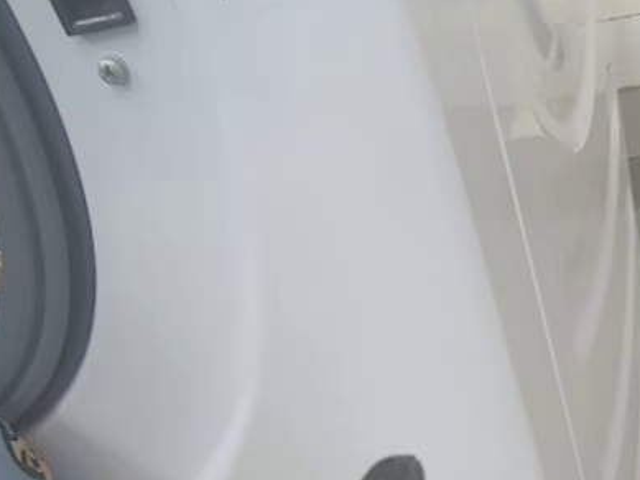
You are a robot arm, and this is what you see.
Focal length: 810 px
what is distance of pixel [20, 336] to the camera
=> 35.8 cm.
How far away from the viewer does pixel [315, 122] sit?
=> 24.9 cm.
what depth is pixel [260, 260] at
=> 28.3 cm.
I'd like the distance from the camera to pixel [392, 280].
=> 26.4 cm.
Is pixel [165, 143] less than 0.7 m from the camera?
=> Yes.
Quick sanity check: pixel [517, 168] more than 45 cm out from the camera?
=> No.
